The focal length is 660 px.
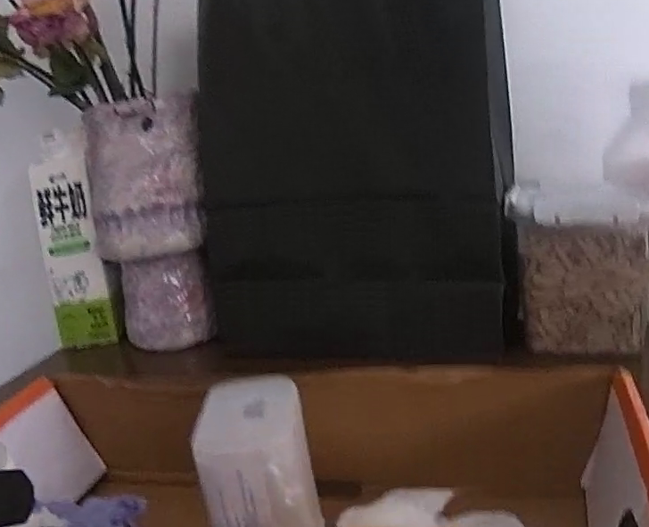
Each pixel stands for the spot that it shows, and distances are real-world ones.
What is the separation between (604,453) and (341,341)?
0.30m

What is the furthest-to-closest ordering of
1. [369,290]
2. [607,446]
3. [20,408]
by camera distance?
[369,290] → [20,408] → [607,446]

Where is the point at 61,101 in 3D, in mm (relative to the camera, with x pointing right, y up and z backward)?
(-323, 209, -754)

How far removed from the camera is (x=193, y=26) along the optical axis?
65.7 centimetres

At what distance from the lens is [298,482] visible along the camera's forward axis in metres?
0.25

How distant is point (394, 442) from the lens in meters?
0.33

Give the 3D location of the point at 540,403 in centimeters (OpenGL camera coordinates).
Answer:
(10.4, -6.6, -30.2)

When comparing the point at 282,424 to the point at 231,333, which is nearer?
the point at 282,424

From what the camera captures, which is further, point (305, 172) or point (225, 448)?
point (305, 172)

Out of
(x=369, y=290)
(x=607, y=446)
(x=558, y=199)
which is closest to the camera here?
(x=607, y=446)

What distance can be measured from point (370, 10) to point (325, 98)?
0.261ft

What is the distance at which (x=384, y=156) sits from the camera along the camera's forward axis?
1.674 feet

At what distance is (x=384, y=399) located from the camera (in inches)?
12.73

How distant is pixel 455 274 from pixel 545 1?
0.27m

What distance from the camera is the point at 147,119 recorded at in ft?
1.88

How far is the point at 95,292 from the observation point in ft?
2.21

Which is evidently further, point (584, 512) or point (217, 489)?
point (584, 512)

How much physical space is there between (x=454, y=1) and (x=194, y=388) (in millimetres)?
324

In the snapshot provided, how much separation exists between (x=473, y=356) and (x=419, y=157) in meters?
0.16

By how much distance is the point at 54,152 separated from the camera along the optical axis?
2.163 feet

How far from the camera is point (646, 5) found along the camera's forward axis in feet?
1.65

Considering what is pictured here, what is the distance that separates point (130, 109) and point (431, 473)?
419 mm

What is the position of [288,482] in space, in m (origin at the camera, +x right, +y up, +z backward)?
(-0.015, -0.084, -0.247)
